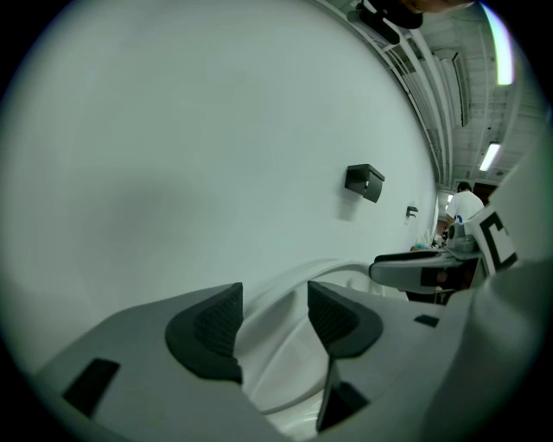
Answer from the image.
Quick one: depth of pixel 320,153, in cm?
44.5 centimetres.
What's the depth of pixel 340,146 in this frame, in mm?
477 millimetres.
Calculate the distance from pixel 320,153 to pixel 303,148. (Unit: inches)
3.1 inches.
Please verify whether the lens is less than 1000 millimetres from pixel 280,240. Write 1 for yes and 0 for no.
1
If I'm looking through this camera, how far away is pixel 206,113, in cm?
27.7 centimetres.
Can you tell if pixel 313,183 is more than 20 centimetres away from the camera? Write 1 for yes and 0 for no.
1
